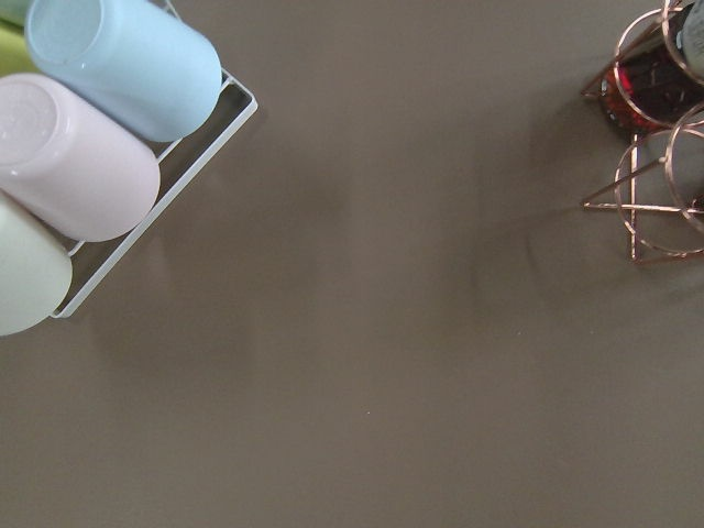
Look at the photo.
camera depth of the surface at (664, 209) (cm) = 38.3
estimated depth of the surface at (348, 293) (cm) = 38.1
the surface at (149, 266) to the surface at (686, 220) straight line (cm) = 40.6
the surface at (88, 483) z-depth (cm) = 37.2
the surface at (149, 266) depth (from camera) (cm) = 38.2
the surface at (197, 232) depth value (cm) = 38.4
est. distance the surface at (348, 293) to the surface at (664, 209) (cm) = 24.6
